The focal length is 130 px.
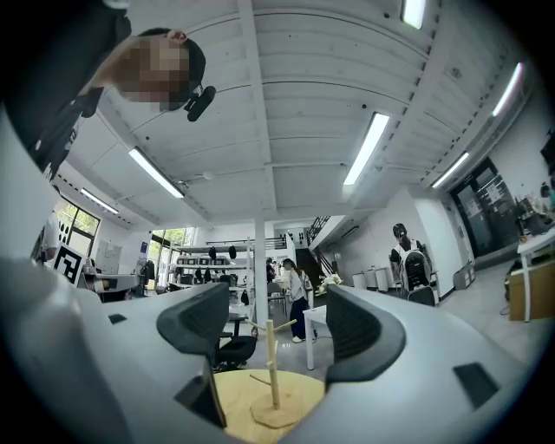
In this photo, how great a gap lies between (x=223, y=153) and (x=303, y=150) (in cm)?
123.8

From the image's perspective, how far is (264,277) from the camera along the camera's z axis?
2.77 m

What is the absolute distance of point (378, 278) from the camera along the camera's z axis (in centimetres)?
326.2

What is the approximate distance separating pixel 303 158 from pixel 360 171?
90.1 cm

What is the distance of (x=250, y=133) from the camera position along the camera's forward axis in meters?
1.56

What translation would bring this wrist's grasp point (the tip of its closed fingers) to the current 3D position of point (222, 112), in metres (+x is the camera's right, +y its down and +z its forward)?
(-0.644, -1.366, 1.151)

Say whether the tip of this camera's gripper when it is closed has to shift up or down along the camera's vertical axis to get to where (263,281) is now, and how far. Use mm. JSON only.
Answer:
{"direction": "down", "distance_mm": 1286}

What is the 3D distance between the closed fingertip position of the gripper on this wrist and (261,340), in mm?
2865

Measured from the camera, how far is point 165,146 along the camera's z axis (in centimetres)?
150.6

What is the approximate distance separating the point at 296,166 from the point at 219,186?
1554mm

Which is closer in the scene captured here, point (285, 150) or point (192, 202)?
point (285, 150)

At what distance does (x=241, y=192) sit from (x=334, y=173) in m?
1.93

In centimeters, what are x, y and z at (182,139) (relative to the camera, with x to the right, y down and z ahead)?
(-134.6, -117.3, 147.1)

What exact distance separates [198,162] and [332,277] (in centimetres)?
252.6

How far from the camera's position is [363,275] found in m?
3.65

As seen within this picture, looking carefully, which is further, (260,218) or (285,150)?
(260,218)

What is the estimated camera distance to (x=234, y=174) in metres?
2.25

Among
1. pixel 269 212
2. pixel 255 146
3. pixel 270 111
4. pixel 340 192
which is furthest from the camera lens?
pixel 269 212

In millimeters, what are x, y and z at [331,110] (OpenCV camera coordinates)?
(691, -1377, 1285)

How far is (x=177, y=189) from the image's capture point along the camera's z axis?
1.92m

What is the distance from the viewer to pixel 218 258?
262.7cm

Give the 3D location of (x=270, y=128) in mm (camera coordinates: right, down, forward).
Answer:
(-70, -1218, 1533)

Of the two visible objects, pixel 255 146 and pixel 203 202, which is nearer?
pixel 255 146

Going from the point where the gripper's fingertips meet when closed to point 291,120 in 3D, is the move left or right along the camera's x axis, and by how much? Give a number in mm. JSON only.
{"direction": "right", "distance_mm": 205}

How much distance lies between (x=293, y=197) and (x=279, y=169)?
0.94 meters

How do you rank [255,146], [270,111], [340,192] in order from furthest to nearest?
[340,192], [255,146], [270,111]

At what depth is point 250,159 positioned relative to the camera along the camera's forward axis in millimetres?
1980
